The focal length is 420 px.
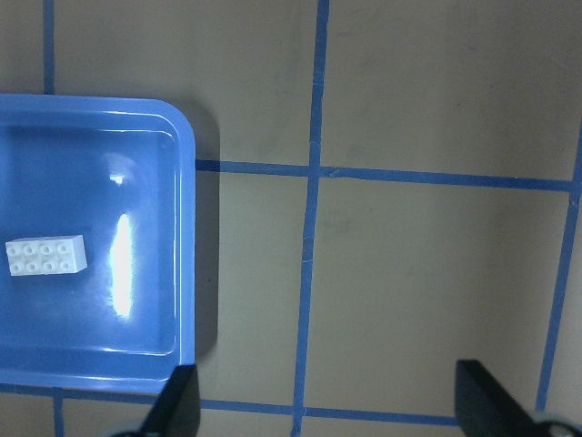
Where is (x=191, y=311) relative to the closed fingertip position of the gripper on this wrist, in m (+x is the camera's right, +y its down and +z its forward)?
(-0.103, 0.025, 0.219)

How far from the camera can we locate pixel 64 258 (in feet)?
1.27

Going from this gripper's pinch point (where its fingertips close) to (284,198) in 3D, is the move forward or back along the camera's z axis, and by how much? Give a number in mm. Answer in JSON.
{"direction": "forward", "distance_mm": 231}

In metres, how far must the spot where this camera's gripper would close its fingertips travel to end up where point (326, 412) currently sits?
0.30

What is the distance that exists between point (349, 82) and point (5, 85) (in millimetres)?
313

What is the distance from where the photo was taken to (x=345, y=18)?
1.199 ft

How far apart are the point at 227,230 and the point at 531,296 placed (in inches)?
11.60

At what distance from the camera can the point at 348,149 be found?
0.38 metres

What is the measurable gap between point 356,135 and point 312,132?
1.58 inches

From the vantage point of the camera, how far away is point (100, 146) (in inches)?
15.27

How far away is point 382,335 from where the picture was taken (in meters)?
0.41

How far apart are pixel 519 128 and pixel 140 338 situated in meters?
0.41

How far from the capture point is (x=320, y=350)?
1.359 ft

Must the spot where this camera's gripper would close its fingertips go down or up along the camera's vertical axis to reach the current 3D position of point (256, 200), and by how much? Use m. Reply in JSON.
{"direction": "up", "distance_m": 0.076}

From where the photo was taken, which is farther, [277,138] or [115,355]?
[115,355]

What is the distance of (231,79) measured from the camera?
377 mm

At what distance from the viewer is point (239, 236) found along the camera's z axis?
0.40m

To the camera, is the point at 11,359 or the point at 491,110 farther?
the point at 11,359

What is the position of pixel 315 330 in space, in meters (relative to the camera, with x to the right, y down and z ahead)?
(0.022, 0.107, 0.411)

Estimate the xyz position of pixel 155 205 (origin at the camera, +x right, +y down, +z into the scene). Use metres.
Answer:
(-0.128, -0.014, 0.396)

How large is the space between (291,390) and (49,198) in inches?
11.75

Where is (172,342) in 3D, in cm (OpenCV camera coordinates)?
(-11.8, 12.1, 41.6)

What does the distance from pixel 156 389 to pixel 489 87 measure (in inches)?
15.97

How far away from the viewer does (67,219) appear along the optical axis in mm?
401

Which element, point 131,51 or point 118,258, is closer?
point 131,51
